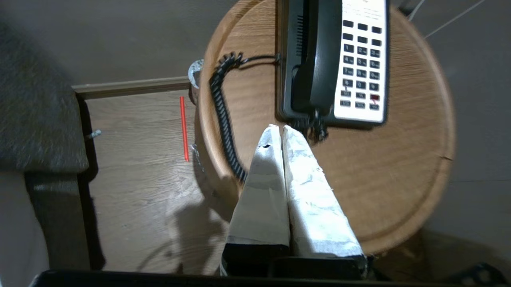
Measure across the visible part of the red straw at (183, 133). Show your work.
True span ≈ 23.6 cm
Endpoints: (181, 96), (186, 161)
Apparent span = √((186 − 181)² + (161 − 96)²) = 65 px
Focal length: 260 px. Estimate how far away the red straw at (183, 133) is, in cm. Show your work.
Distance = focal length × true span / apparent span = 260 × 23.6 / 65 = 94.4 cm
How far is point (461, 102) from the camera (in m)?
0.847
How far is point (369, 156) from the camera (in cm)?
38.0
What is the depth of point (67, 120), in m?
0.610
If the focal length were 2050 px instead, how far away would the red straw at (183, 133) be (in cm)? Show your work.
Distance = focal length × true span / apparent span = 2050 × 23.6 / 65 = 744.3 cm
